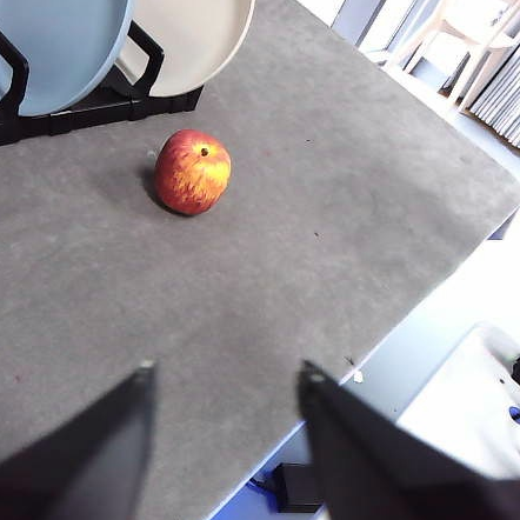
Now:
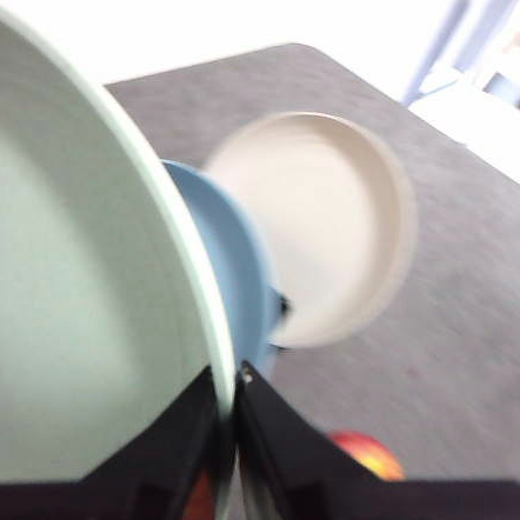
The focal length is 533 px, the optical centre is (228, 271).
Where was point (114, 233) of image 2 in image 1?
out of view
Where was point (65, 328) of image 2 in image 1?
out of view
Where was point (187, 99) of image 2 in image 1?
out of view
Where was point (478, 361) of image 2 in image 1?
[320, 159]
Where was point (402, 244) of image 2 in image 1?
[252, 13]
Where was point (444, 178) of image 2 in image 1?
[326, 55]
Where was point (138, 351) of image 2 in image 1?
out of view
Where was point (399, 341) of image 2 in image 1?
[260, 134]
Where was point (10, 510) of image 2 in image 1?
on the gripper
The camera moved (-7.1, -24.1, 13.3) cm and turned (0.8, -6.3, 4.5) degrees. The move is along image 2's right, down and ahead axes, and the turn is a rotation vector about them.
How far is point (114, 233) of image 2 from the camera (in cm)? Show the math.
Same point in image 1: out of view, so can't triangulate
Depth by eye ~ 14.7 cm
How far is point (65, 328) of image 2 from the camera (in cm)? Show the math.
Same point in image 1: out of view, so can't triangulate
Depth by eye ~ 16.5 cm
